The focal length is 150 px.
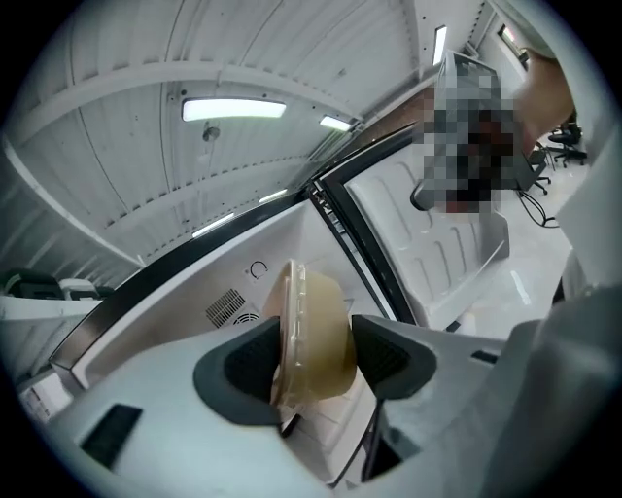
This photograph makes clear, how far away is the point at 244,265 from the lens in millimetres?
350

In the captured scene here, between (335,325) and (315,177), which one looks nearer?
(335,325)

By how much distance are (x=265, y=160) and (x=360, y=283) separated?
3563 millimetres

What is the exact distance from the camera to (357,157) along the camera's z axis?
22.2 centimetres

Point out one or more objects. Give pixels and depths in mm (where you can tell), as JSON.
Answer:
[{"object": "thin clear lid", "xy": [288, 331]}, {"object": "round beige container", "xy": [316, 340], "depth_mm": 73}]

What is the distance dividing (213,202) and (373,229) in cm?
382.6

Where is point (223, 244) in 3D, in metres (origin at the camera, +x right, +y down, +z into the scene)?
(-0.097, -0.003, 0.145)

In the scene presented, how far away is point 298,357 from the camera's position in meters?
0.061

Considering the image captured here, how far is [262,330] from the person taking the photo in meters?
0.067

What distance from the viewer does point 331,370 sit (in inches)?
2.64

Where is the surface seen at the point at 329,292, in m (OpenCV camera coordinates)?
(0.013, 0.033, 0.104)

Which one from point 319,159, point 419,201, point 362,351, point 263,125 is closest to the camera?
point 362,351

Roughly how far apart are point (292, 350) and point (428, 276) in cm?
34.4

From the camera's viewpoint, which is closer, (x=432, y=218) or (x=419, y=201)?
(x=419, y=201)

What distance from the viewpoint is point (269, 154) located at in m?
2.827

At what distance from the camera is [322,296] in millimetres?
99

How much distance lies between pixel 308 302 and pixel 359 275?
22.1 centimetres

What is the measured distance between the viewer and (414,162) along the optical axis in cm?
22.3
